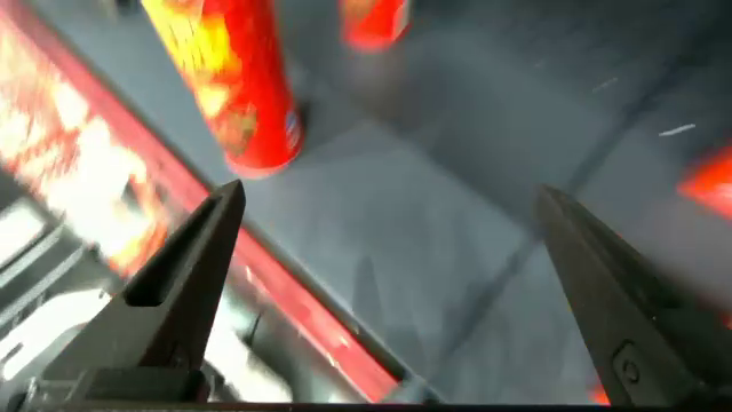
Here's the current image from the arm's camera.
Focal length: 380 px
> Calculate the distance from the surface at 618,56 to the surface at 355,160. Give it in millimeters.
258 millimeters
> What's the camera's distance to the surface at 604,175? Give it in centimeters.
29.8 centimeters
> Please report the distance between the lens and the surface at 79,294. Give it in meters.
0.375 meters
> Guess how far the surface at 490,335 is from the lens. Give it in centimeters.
24.4 centimeters
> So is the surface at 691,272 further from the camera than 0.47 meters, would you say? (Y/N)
N
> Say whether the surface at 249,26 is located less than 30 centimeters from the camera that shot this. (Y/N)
Y
